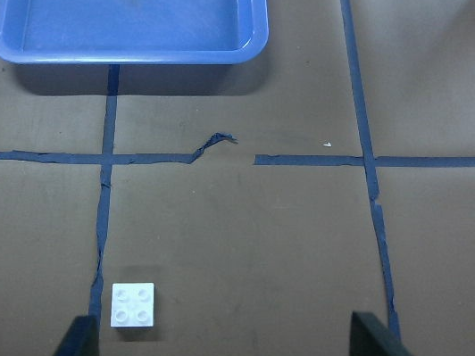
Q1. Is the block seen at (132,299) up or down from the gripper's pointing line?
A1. down

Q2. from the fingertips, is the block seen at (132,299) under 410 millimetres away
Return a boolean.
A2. true

